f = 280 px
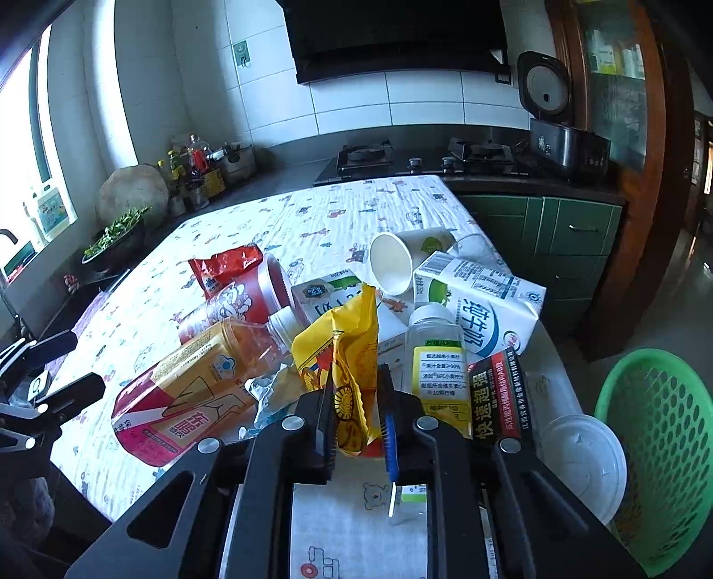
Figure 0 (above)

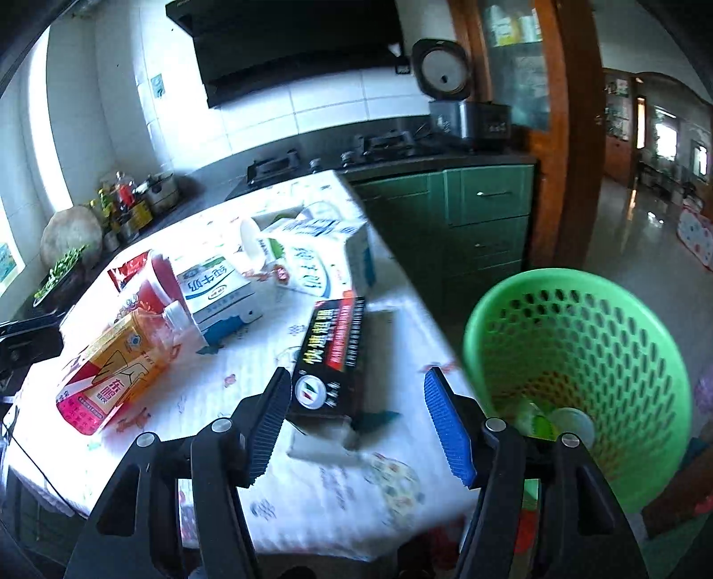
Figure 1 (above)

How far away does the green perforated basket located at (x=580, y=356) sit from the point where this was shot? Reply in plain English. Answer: 28.0 cm from the camera.
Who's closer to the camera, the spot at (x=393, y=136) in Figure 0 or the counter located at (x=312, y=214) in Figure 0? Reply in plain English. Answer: The nearer one is the counter located at (x=312, y=214) in Figure 0.
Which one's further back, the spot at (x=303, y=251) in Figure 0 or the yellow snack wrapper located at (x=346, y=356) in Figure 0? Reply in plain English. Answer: My answer is the spot at (x=303, y=251) in Figure 0.
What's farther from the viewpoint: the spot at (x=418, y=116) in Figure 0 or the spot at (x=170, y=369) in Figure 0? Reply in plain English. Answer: It would be the spot at (x=418, y=116) in Figure 0.
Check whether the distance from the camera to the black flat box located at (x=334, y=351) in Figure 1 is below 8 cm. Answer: No.
